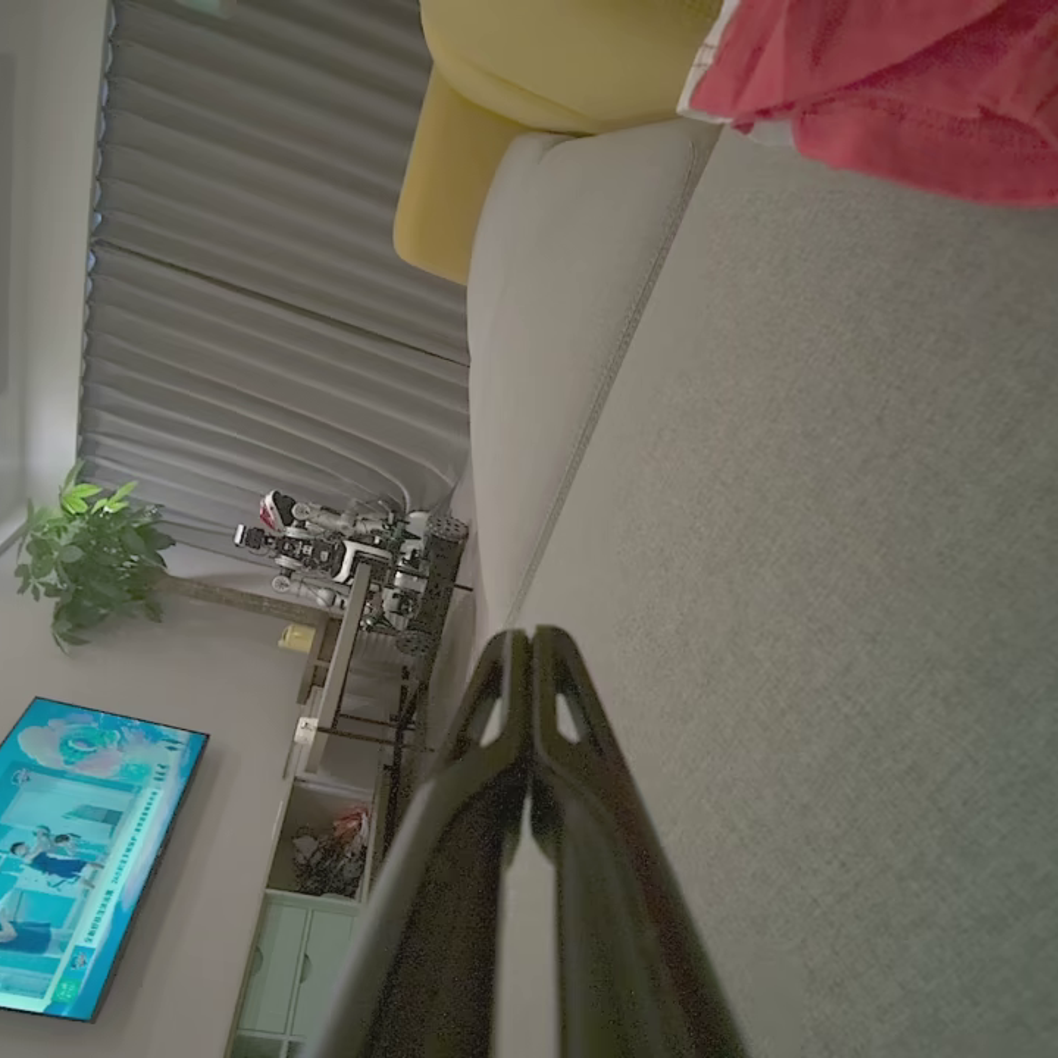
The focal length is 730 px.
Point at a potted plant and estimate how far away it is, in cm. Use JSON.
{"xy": [93, 556], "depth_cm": 358.5}
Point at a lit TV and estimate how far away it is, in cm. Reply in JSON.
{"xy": [33, 858], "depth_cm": 251.2}
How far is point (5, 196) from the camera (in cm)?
319.7
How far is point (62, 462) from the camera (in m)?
4.09
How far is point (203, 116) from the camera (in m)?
3.31
